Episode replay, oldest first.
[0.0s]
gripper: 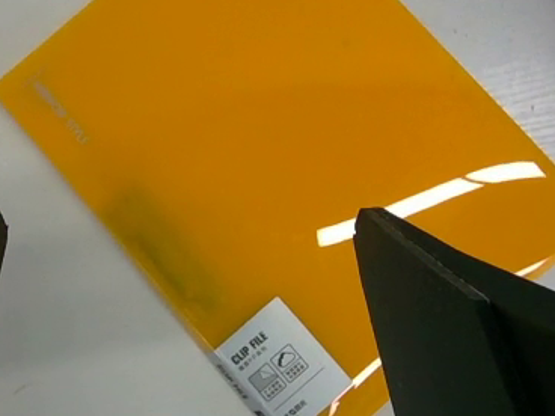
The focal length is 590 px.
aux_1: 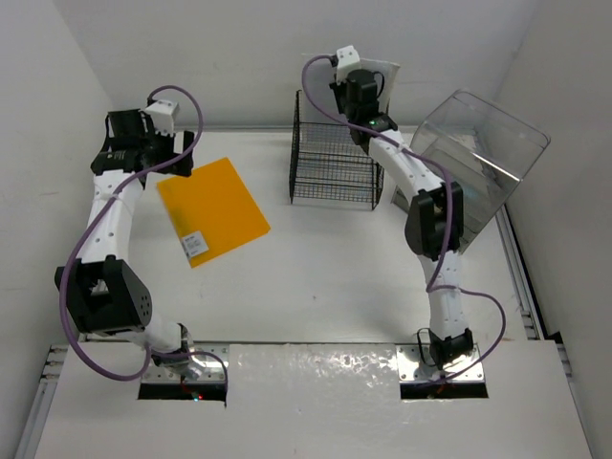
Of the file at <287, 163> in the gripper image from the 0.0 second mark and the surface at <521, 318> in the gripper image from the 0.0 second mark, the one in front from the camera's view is the surface at <521, 318> in the gripper image from the 0.0 second mark.
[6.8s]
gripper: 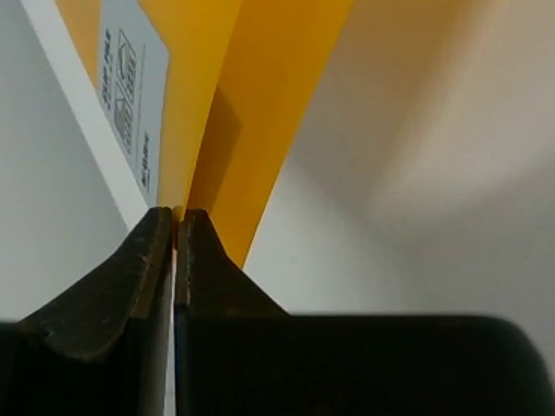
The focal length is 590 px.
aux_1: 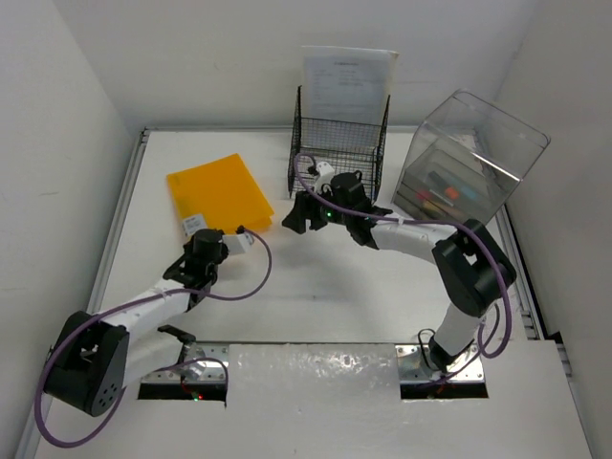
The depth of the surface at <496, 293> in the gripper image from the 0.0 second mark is 9.3 cm.
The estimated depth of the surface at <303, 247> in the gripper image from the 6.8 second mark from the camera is 25.2 cm.
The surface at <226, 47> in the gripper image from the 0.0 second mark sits 37.0 cm from the camera.
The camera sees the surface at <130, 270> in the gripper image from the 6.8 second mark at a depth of 9.7 cm.
